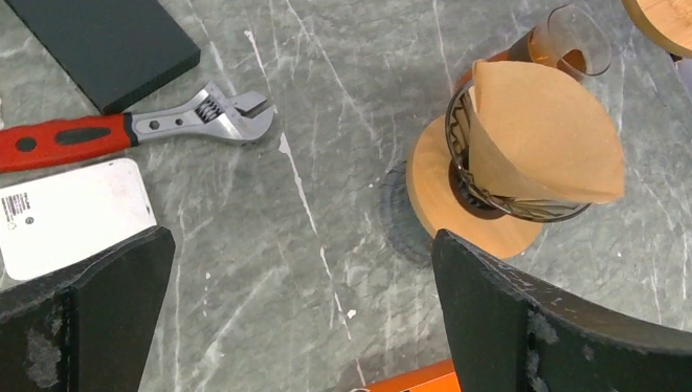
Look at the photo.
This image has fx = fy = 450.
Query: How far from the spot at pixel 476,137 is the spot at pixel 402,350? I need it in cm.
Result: 22 cm.
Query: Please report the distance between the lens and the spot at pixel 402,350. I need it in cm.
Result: 41 cm.
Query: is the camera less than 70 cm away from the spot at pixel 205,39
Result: Yes.
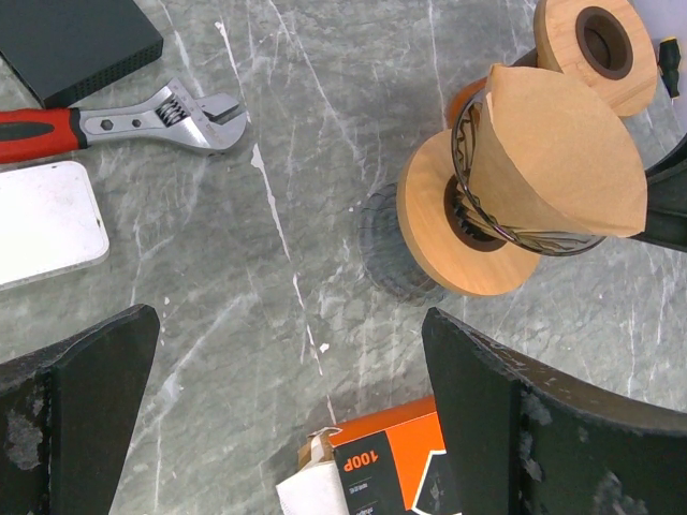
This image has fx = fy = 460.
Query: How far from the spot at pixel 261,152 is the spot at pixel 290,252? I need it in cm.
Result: 9 cm.
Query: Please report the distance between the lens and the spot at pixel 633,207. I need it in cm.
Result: 26 cm.
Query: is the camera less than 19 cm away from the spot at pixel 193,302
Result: No.
